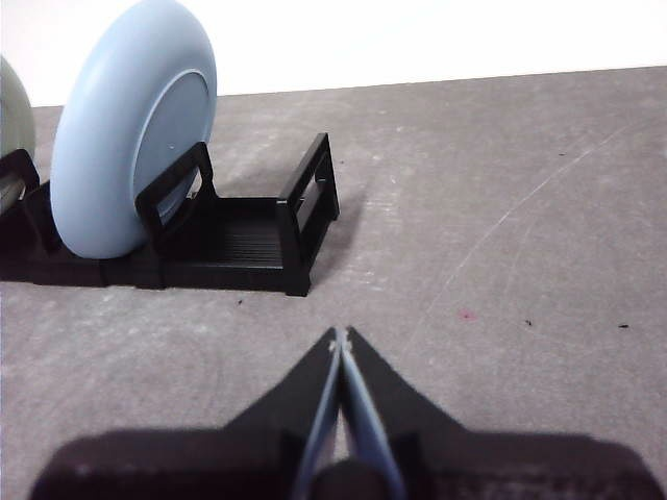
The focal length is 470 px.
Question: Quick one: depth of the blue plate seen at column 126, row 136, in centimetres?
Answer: 28.8 cm

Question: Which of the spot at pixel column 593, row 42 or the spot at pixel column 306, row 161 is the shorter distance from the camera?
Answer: the spot at pixel column 306, row 161

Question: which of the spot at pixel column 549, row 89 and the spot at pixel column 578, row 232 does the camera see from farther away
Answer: the spot at pixel column 549, row 89

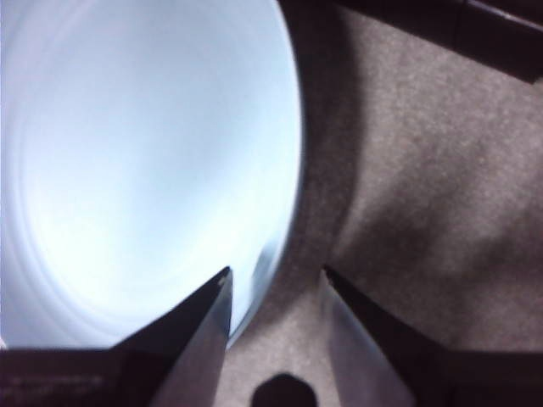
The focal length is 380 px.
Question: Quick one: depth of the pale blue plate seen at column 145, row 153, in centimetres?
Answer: 16.1 cm

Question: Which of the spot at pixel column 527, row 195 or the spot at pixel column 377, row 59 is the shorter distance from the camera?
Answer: the spot at pixel column 527, row 195

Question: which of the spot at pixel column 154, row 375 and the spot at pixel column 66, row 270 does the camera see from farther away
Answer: the spot at pixel column 66, row 270

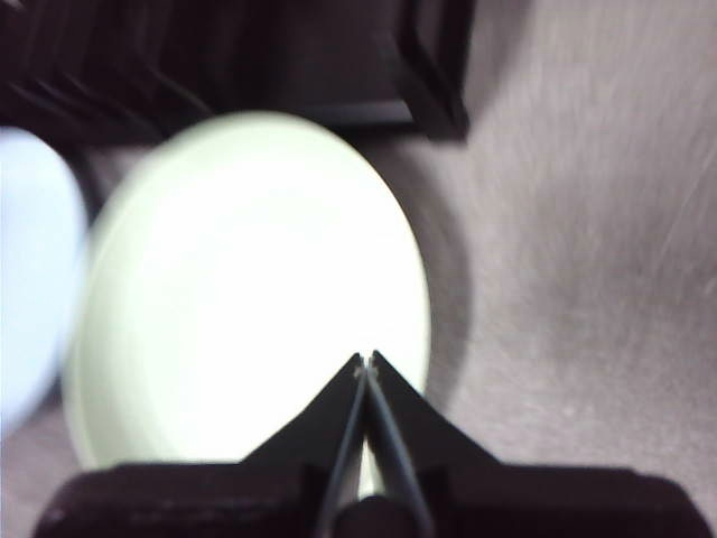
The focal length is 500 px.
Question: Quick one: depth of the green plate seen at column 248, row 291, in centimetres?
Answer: 25.6 cm

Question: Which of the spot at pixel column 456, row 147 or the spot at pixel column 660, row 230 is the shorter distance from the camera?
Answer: the spot at pixel column 660, row 230

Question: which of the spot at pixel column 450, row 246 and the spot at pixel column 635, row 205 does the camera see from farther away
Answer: the spot at pixel column 450, row 246

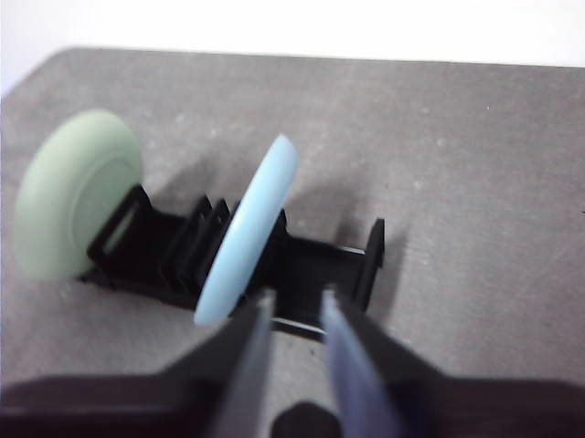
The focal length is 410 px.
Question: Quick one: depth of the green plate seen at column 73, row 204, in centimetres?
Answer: 40.6 cm

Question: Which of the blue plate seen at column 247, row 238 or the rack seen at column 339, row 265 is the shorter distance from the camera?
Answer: the blue plate

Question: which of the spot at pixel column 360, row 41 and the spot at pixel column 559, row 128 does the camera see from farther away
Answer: the spot at pixel column 360, row 41

